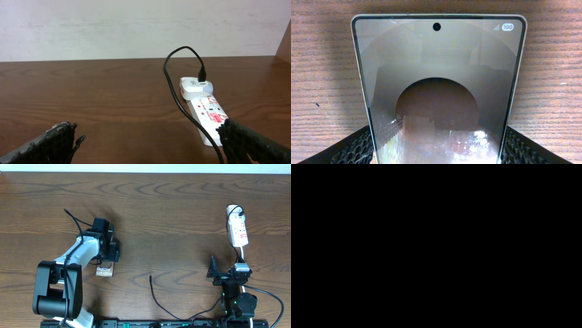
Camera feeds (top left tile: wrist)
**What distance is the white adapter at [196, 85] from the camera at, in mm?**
343 mm

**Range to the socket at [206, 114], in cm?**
29.7 cm

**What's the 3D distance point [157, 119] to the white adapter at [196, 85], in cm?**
11.9 cm

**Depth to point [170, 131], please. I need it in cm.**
29.4 cm

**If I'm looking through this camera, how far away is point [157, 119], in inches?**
12.7 in

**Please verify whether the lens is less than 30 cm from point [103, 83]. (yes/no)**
No

